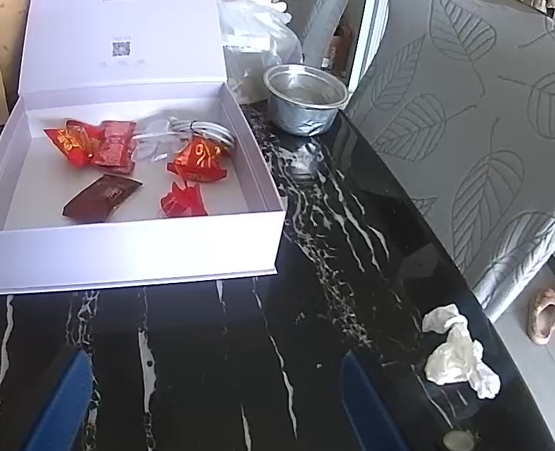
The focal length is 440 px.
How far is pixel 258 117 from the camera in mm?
511

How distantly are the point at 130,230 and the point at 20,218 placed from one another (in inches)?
5.43

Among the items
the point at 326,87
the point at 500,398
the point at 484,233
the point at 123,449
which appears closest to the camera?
the point at 123,449

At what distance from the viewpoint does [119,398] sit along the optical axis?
9.09 inches

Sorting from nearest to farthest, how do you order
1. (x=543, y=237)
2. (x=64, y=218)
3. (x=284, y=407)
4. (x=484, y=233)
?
(x=284, y=407)
(x=64, y=218)
(x=543, y=237)
(x=484, y=233)

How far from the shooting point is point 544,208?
1.333 feet

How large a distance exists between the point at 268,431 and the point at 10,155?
319 millimetres

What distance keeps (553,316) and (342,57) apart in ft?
5.404

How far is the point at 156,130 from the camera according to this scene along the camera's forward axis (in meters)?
0.410

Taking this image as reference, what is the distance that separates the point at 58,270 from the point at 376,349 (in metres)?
0.226

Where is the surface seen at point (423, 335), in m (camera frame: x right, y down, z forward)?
(0.110, 0.080, 0.304)

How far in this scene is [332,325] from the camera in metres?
0.299

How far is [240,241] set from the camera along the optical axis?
29.7cm

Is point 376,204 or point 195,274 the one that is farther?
point 376,204

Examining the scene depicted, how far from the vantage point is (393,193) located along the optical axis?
1.427ft

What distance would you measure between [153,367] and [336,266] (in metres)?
0.163

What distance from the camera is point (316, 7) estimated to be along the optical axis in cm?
69.0

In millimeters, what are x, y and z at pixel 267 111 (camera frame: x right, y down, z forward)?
(-10, -140, 526)

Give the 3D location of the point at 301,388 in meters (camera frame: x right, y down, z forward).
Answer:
(0.017, 0.101, 0.259)

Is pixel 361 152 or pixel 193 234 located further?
pixel 361 152

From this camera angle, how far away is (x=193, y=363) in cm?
25.9

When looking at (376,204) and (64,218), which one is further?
(376,204)

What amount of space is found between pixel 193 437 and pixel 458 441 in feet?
0.610
